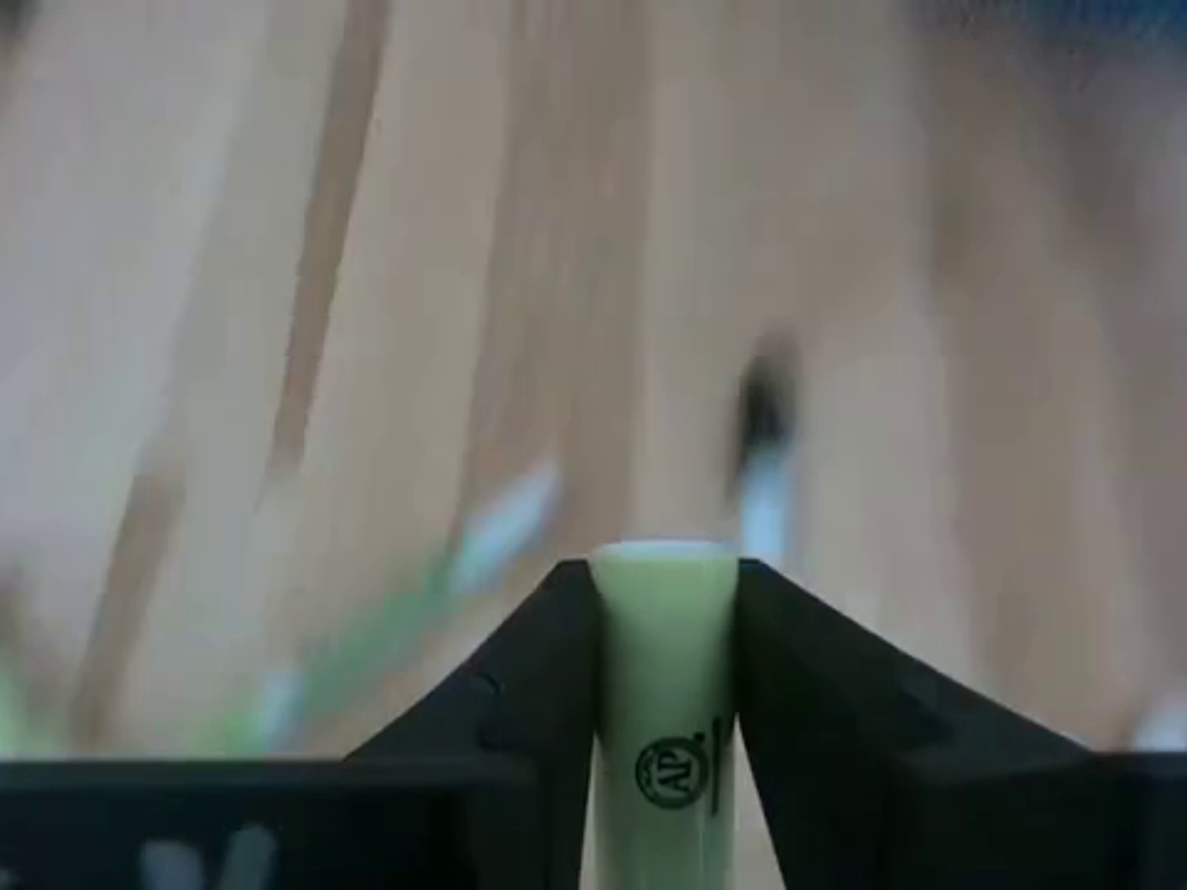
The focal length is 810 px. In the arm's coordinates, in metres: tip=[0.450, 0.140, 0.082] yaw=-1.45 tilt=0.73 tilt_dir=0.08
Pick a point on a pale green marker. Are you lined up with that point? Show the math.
Pale green marker: at (661, 656)
Spot straight below the gripper: (661, 585)
Error right in the picture ≈ -0.002 m
Error up in the picture ≈ -0.011 m
Picture right, in the arm's axes = (cos(yaw), sin(yaw)) = (cos(-1.45), sin(-1.45)) = (0.121, -0.993)
Picture up, in the arm's axes = (-sin(yaw), cos(yaw)) = (0.993, 0.121)
Move = error right × picture right + error up × picture up = -0.002 × (0.121, -0.993) + (-0.011) × (0.993, 0.121) = (-0.011, 0.001) m
Goal = tip + move = (0.450, 0.140) + (-0.011, 0.001) = (0.439, 0.141) m
Distance to move = √((-0.011)² + 0.001²) = 0.011 m
Lined up (within 0.02 m)? 0.011 < 0.02, so yes
